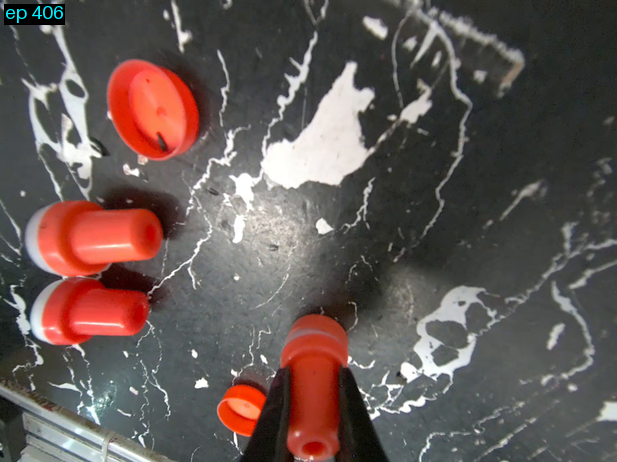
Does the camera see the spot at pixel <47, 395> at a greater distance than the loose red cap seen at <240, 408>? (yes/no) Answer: Yes.
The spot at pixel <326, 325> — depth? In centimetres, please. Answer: 9.8 cm.
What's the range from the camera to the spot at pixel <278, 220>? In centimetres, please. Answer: 9.2 cm.
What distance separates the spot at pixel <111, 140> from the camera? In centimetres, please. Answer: 9.4 cm.
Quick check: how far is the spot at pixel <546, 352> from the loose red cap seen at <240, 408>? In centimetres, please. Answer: 13.7 cm.
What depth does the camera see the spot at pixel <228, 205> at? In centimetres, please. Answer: 9.4 cm.
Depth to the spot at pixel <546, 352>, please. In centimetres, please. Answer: 9.0 cm.
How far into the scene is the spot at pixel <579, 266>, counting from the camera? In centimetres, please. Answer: 7.7 cm.
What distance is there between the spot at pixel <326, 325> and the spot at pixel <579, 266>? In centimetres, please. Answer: 8.4 cm.
